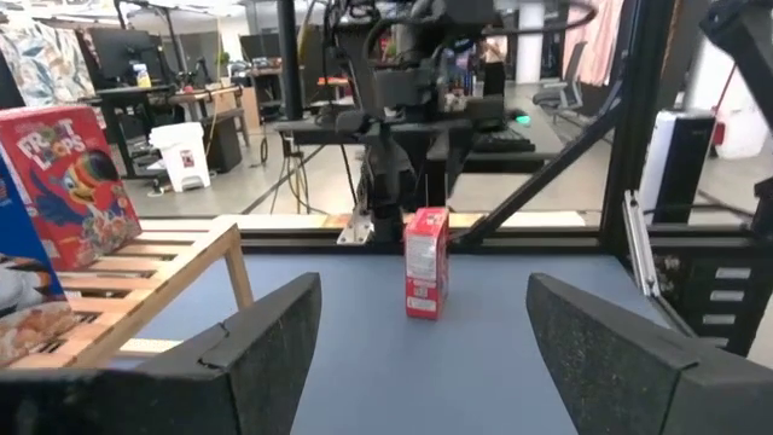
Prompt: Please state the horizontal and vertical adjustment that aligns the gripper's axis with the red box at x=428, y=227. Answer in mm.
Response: 33 millimetres right, then 108 millimetres down

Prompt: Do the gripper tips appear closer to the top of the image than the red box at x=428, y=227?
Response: no

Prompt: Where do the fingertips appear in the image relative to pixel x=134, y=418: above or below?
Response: above

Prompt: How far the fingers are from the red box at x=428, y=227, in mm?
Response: 350 millimetres

